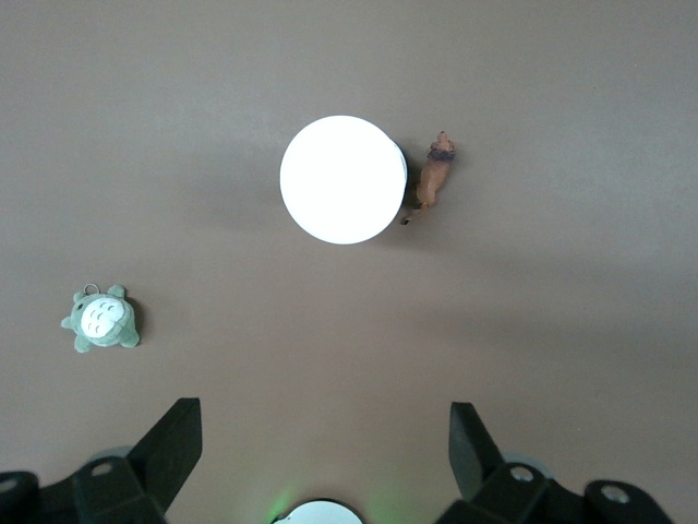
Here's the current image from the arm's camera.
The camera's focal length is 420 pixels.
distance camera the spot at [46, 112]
24.3 inches
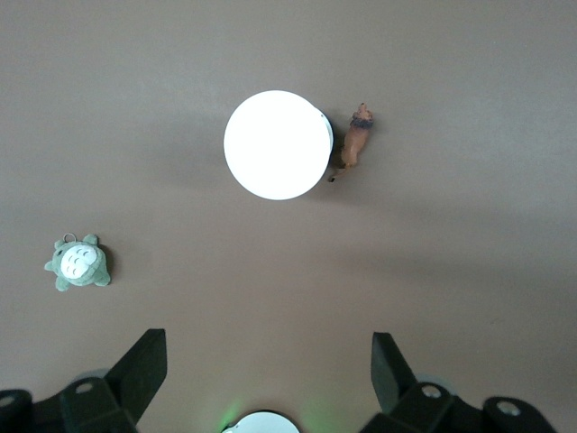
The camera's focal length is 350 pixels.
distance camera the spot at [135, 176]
24.5 inches
